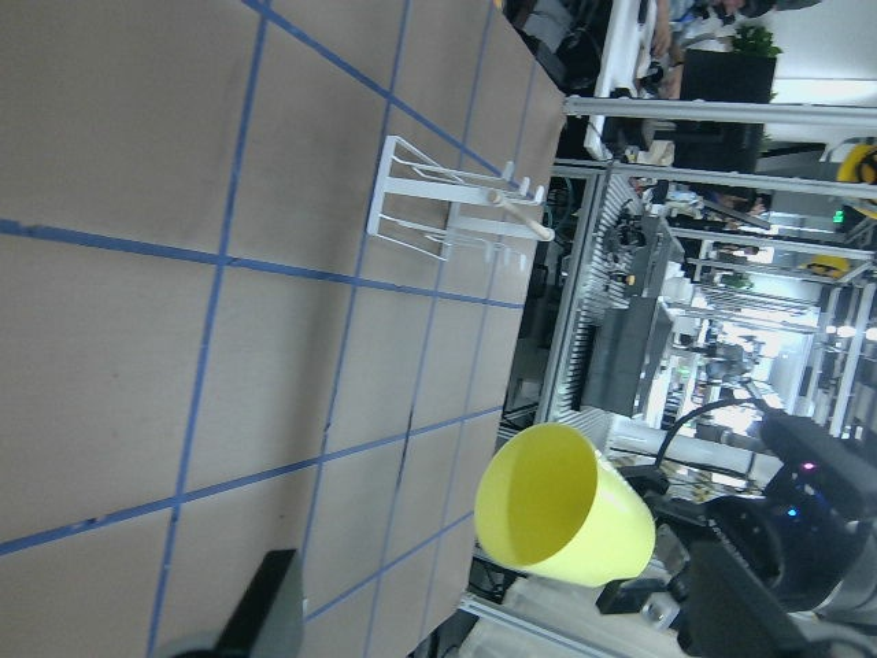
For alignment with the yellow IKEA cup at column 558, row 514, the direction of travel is right.
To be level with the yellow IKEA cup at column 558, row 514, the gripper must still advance 16.1 cm.
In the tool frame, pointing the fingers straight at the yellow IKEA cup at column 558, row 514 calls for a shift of 4.6 cm to the right and 5.5 cm down.
